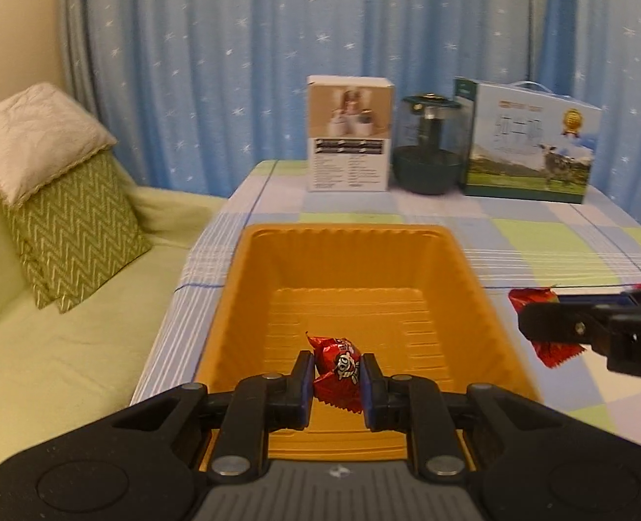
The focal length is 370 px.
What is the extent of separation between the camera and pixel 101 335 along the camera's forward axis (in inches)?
30.41

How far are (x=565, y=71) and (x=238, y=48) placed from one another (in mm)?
828

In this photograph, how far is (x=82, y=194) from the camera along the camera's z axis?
2.869ft

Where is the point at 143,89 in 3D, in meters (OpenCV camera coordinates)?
(-0.614, -0.587, 1.053)

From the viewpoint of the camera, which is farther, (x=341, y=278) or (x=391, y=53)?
(x=391, y=53)

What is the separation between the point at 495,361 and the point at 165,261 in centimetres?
99.3

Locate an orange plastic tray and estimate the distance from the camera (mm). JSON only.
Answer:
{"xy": [250, 305], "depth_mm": 308}

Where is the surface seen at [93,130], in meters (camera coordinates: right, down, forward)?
(-0.690, -0.396, 0.905)

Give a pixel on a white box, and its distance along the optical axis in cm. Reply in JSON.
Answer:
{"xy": [349, 134], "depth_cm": 55.4}

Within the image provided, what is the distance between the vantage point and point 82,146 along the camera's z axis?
33.97 inches

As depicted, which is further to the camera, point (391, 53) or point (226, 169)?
point (226, 169)

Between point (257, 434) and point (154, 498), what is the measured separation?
0.03 m

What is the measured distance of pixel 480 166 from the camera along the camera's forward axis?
1.876 ft

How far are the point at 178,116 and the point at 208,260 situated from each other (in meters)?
0.84

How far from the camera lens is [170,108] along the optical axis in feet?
3.42

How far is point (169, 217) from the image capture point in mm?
1076

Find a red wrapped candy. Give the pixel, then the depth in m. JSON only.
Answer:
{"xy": [336, 366], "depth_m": 0.136}

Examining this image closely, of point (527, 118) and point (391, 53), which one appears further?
point (391, 53)

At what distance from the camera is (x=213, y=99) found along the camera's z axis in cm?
100.1

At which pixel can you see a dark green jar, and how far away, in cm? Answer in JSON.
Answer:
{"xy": [428, 145], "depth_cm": 56.5}

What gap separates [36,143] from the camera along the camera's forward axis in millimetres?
727
